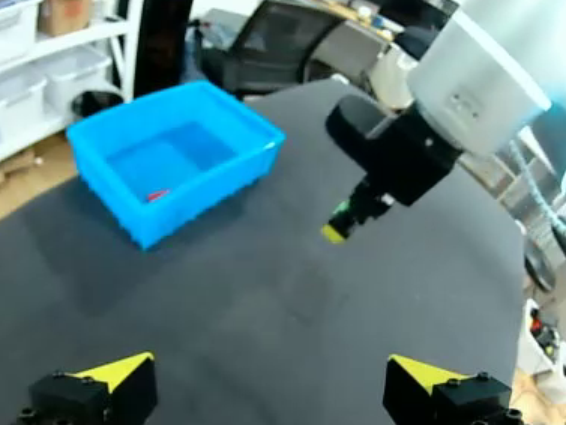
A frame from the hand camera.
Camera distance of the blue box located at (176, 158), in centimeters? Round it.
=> I'd say 42 centimeters.
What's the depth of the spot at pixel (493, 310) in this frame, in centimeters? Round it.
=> It's about 45 centimeters away.
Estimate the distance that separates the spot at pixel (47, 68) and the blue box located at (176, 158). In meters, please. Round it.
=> Looks like 1.33 meters.
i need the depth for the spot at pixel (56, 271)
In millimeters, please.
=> Looks like 260 millimeters.
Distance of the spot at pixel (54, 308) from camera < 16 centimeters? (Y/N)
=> N
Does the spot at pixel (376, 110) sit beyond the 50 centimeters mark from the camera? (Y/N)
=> N
